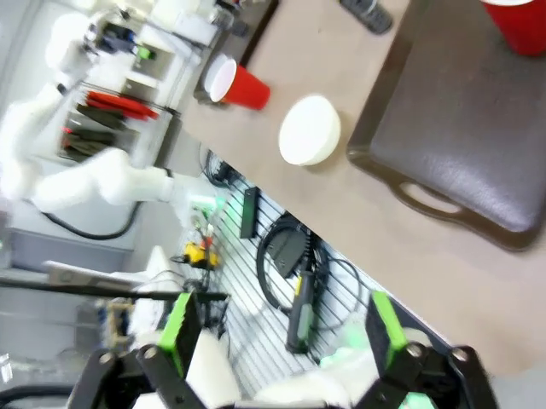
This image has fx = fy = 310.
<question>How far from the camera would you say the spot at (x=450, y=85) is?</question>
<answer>I'd say 33.3 centimetres.</answer>
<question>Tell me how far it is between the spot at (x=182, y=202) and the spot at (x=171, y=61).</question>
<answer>Somewhere around 353.1 centimetres.</answer>
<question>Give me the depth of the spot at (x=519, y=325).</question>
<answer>I'd estimate 23.1 centimetres.</answer>
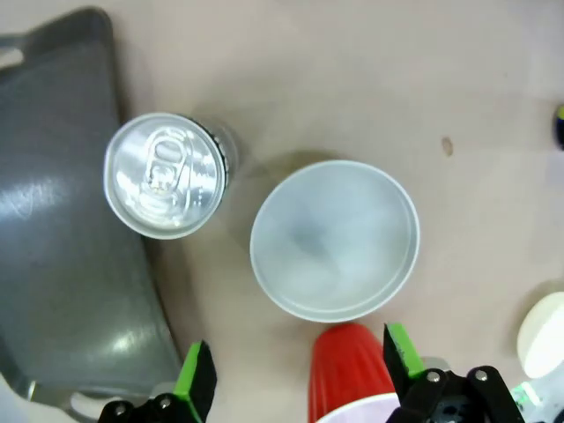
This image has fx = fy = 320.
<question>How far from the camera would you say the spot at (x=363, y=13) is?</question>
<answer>I'd say 20.8 centimetres.</answer>
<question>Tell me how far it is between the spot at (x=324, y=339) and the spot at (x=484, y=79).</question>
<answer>Somewhere around 28.9 centimetres.</answer>
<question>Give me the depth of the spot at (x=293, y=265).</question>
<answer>I'd estimate 26.0 centimetres.</answer>
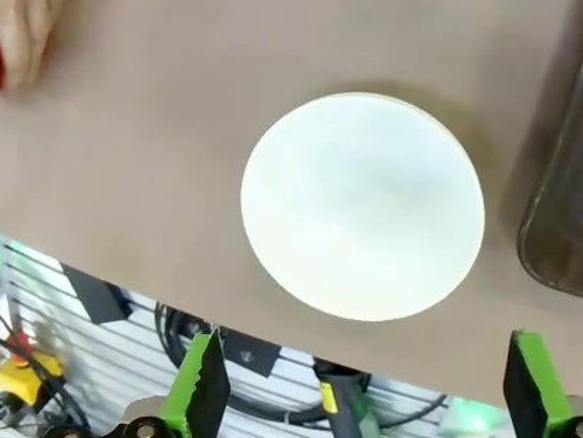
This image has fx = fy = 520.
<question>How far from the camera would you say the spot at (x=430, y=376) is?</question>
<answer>I'd say 32.3 centimetres.</answer>
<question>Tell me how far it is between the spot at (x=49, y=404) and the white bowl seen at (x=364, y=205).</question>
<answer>Somewhere around 67.7 centimetres.</answer>
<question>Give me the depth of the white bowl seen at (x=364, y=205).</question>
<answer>I'd estimate 23.7 centimetres.</answer>
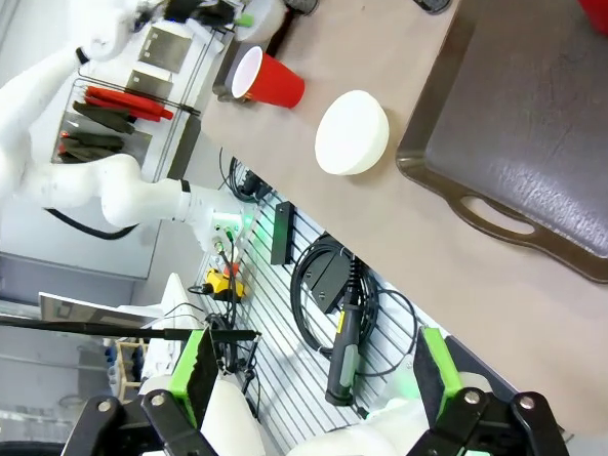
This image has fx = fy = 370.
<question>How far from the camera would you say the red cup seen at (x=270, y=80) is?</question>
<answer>I'd say 59.6 centimetres.</answer>
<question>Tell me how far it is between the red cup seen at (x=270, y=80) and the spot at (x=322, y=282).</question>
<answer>Somewhere around 38.8 centimetres.</answer>
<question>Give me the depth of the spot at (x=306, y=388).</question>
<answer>I'd estimate 71.8 centimetres.</answer>
